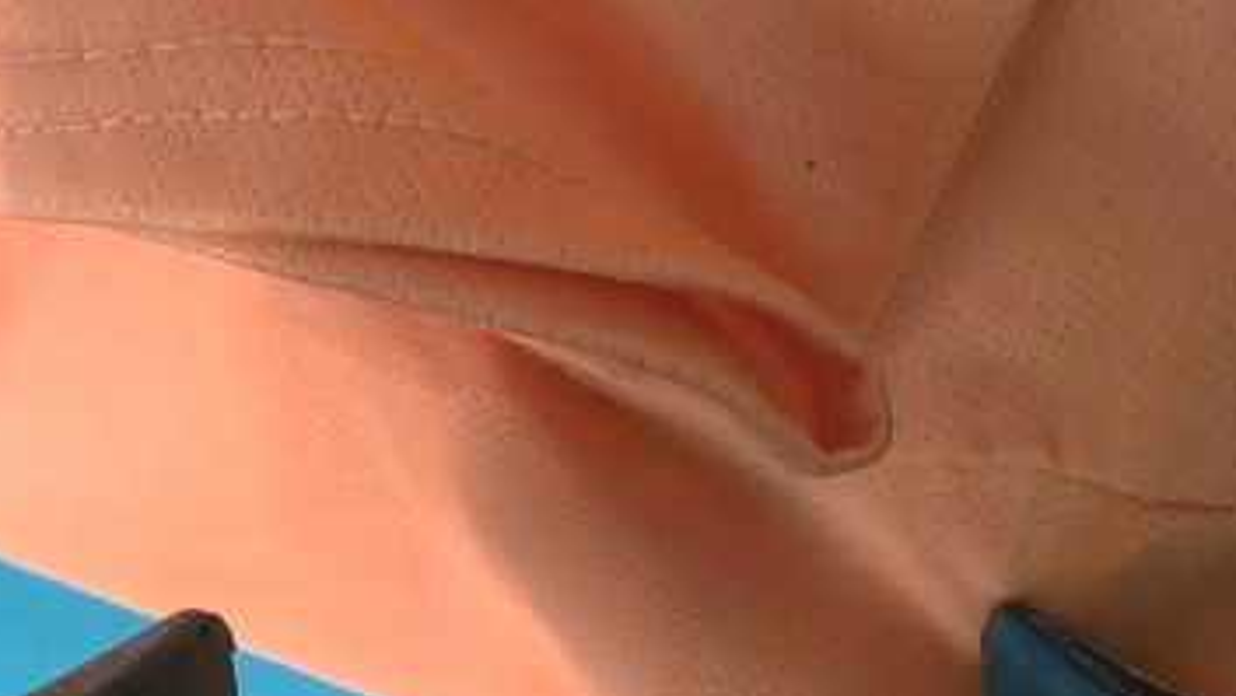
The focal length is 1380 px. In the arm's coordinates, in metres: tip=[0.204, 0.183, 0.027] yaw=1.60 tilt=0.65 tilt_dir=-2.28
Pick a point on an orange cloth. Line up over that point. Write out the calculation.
Orange cloth: at (610, 162)
Spot straight below the gripper: (623, 624)
Error right in the image ~ -0.003 m
Error up in the image ~ 0.051 m
Image right, in the arm's axes = (cos(yaw), sin(yaw)) = (cos(1.60), sin(1.60)) = (-0.029, 1.000)
Image up, in the arm's axes = (-sin(yaw), cos(yaw)) = (-1.000, -0.029)
Move = error right * image right + error up * image up = -0.003 * (-0.029, 1.000) + 0.051 * (-1.000, -0.029) = (-0.051, -0.004) m
New position = tip + move = (0.204, 0.183) + (-0.051, -0.004) = (0.153, 0.179) m
Distance to move = sqrt((-0.051)**2 + (-0.004)**2) = 0.051 m
Lined up before moving (within 0.02 m)? 0.051 >= 0.02, so no
